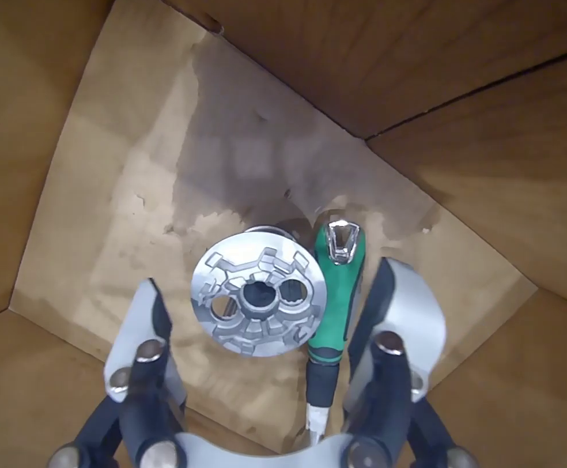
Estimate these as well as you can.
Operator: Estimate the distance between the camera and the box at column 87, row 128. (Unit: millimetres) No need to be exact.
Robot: Its depth is about 152 millimeters.
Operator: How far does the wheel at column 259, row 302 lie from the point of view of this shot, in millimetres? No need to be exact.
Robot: The camera is 113 millimeters from the wheel at column 259, row 302.
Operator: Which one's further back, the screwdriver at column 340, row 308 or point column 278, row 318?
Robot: The screwdriver at column 340, row 308, I'd say.
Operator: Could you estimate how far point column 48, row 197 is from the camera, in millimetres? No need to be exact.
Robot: Approximately 160 millimeters.
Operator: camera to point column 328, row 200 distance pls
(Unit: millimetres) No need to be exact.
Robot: Somewhere near 161 millimeters.
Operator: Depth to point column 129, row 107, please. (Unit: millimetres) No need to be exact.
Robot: 151 millimeters or so.
